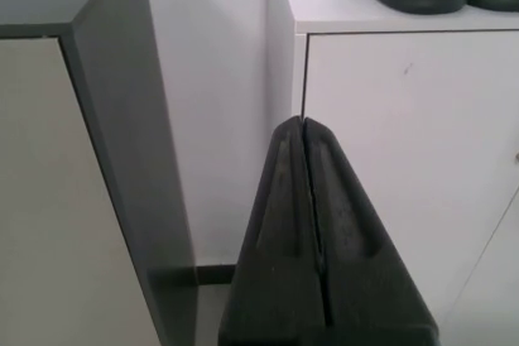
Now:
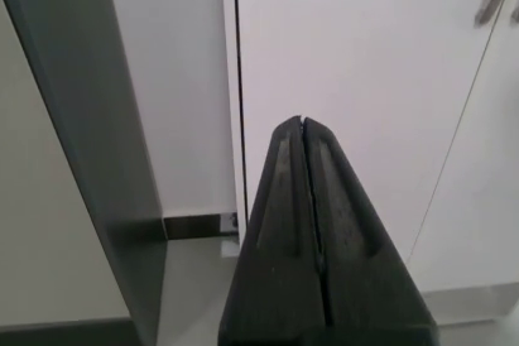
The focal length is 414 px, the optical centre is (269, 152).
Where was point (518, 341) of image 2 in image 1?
out of view
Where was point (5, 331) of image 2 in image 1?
out of view
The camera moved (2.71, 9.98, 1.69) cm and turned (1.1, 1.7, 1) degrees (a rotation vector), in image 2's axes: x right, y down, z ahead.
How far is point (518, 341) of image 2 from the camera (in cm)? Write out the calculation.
Match in image 1: out of view, so can't triangulate
Estimated depth ≈ 56.7 cm
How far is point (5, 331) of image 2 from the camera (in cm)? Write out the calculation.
Match in image 1: out of view, so can't triangulate
Estimated depth ≈ 47.1 cm
